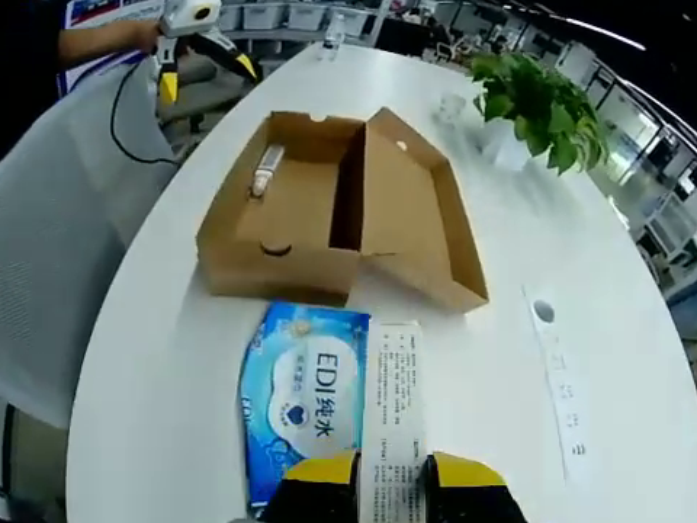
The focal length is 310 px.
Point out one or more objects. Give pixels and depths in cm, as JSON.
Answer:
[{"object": "box", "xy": [295, 211], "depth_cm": 42.0}, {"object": "blue soft pack", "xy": [302, 400], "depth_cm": 23.3}, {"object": "white pack", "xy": [392, 430], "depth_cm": 10.9}, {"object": "white strip", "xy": [556, 382], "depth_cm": 31.3}]

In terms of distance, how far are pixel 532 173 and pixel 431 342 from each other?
2.139ft

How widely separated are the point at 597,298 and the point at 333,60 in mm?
1203

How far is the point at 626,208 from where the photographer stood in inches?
108.35

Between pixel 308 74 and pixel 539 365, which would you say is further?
pixel 308 74

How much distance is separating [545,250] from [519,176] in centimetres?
27.2

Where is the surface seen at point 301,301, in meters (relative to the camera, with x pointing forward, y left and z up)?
(0.325, 0.051, -0.042)

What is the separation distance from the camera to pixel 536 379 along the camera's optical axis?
0.312 meters

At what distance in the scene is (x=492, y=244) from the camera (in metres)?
0.462

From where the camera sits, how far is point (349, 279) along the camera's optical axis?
295mm

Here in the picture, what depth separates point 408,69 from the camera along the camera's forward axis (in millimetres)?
1188

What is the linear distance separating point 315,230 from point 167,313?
211mm

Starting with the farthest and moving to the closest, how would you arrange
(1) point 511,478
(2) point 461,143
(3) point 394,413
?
(2) point 461,143 > (1) point 511,478 > (3) point 394,413

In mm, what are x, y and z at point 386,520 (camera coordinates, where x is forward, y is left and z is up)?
(80, -10, -91)

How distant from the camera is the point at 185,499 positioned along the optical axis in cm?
18.2

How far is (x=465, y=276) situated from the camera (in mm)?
360

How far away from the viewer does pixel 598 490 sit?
210mm
